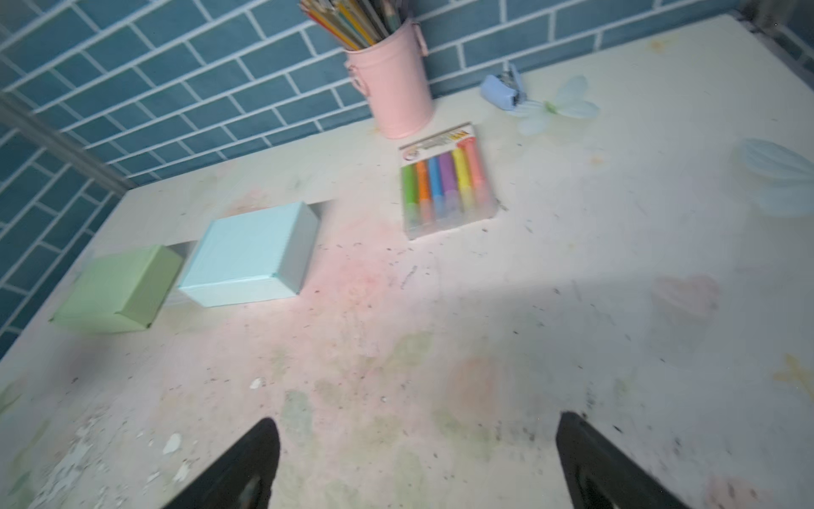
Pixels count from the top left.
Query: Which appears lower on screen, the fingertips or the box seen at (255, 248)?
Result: The fingertips.
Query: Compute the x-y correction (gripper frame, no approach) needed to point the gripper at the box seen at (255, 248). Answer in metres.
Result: Left: 0.185m; down: 0.049m.
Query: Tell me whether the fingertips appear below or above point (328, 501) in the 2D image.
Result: Above.
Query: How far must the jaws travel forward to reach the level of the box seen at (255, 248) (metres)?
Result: 0.255m.
